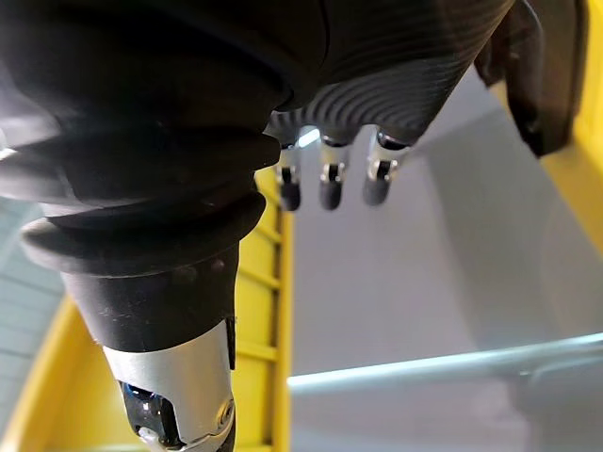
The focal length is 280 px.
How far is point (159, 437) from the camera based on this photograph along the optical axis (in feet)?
0.310

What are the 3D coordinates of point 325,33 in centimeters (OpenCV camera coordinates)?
(0.7, -4.6, 6.3)

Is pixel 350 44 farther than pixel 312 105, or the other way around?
pixel 312 105

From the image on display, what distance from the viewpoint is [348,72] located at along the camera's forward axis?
7.9 centimetres

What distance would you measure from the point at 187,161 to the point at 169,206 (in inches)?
0.46

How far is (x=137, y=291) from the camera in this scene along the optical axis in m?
0.070

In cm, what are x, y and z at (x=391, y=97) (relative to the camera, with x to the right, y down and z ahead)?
(3.2, -4.6, 9.2)

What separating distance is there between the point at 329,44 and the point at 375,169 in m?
0.109

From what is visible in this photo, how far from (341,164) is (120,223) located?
5.35 inches

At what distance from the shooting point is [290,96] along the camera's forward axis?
6.9cm

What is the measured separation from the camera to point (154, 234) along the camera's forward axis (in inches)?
2.37

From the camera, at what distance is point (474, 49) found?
7.7 centimetres

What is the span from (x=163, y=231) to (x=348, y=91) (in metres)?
0.068

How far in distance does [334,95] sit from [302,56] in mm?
32

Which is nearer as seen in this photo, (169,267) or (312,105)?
(169,267)

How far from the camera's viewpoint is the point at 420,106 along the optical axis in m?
0.099

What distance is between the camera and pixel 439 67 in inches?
3.13

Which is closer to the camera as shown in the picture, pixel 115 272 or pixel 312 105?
pixel 115 272

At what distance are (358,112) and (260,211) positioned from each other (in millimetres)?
53

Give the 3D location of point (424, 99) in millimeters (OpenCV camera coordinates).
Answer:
(43, -46, 94)

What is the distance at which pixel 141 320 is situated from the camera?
75mm
